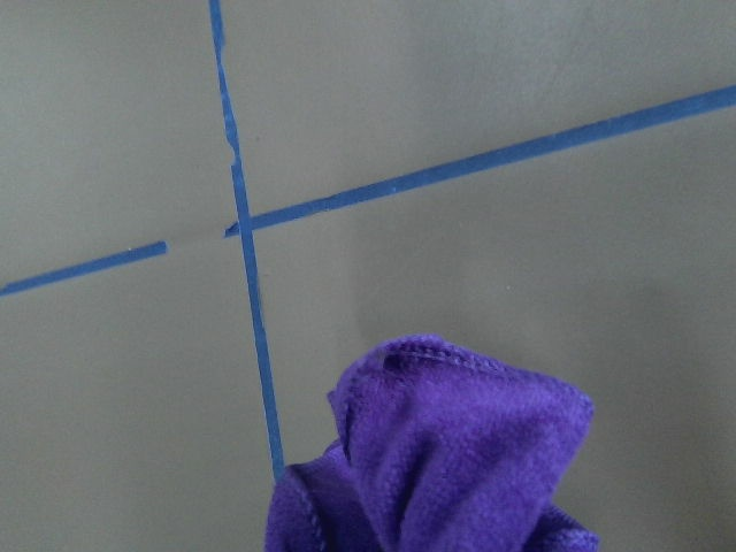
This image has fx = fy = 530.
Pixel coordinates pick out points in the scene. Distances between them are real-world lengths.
How far is it from point (21,506) over to point (238,487)? Tell me briefly. About 234mm, straight-line.
How far is it from point (12,247) over to point (523,93)? Tell me briefly. About 446mm, straight-line.
How far is it from point (675,285) over to point (643,207)? Tell me briefly. About 45mm, straight-line.
Range to point (643,207)? Answer in a sentence. I'd say 286mm.
please estimate depth for point (523,93)
Answer in a sentence. Its depth is about 311mm.
